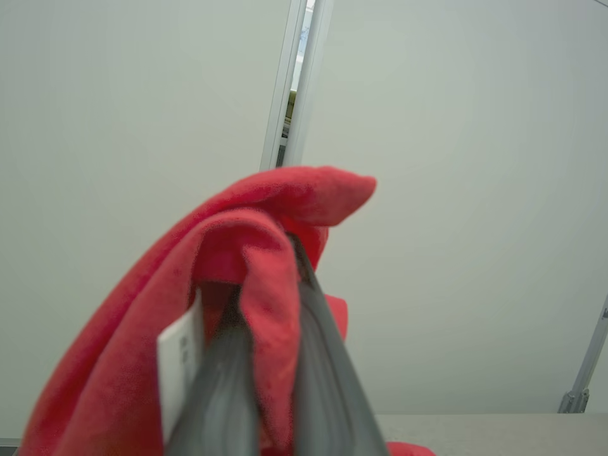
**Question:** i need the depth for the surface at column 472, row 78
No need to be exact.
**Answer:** 0.68m, roughly.

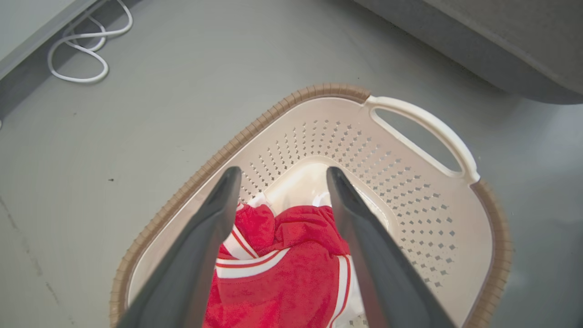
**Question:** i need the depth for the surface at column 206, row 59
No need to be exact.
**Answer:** 0.41m, roughly.

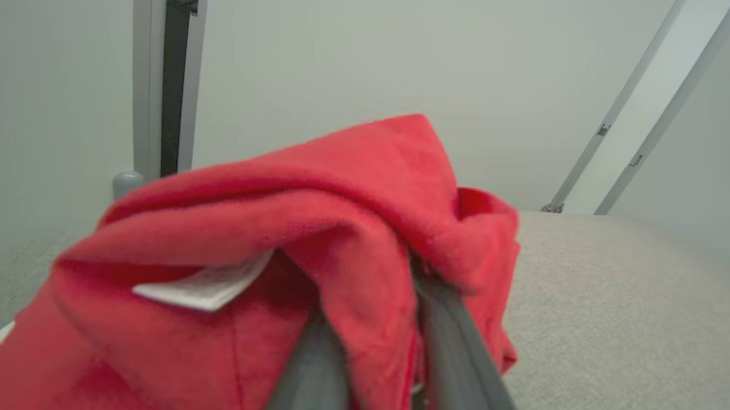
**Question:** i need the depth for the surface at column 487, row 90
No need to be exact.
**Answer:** 0.69m, roughly.

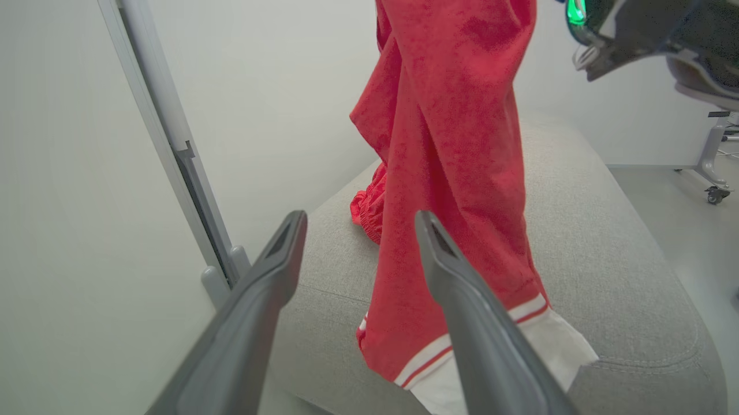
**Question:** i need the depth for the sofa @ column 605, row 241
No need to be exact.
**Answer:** 0.33m, roughly.

